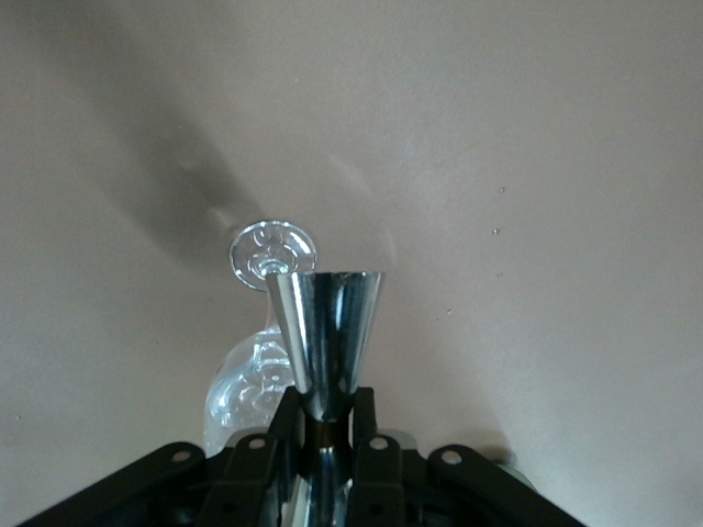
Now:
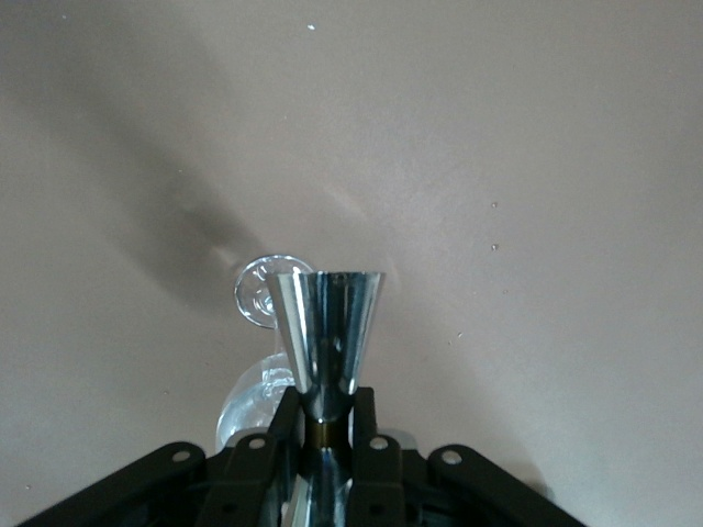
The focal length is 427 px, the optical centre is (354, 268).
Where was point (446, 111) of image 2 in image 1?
[466, 89]
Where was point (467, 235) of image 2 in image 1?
[470, 217]
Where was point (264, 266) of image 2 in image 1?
[261, 231]
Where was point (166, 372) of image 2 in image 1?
[156, 324]
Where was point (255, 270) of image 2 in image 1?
[252, 234]
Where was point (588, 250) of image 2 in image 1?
[587, 242]
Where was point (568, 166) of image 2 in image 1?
[582, 157]
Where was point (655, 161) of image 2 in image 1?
[670, 161]
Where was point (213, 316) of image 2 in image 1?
[207, 275]
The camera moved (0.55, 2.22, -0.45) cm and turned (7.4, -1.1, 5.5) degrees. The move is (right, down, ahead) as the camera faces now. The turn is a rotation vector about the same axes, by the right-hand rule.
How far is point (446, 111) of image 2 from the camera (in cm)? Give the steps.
Match in image 1: (466, 89)
Lens distortion: small
Corrected for the turn = (466, 89) rotated by (-7.4, 1.1, -5.5) degrees = (455, 140)
Parallax in y = 140 - 111 = 29 px
Pixels from centre = 140 - 268 = -128 px
Depth = (focal length · move down - pixels from centre · move ahead) / parallax = (427 · 2.22 - (-128) · (-0.45)) / 29 = (947.94 - 57.6) / 29 = 890.34 / 29 = 30.7 cm
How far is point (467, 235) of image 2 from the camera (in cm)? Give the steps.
Match in image 1: (470, 217)
Lens distortion: small
Corrected for the turn = (470, 217) rotated by (-7.4, 1.1, -5.5) degrees = (475, 261)
Parallax in y = 261 - 235 = 26 px
Pixels from centre = 261 - 268 = -7 px
Depth = (focal length · move down - pixels from centre · move ahead) / parallax = (427 · 2.22 - (-7) · (-0.45)) / 26 = (947.94 - 3.15) / 26 = 944.79 / 26 = 36.3 cm
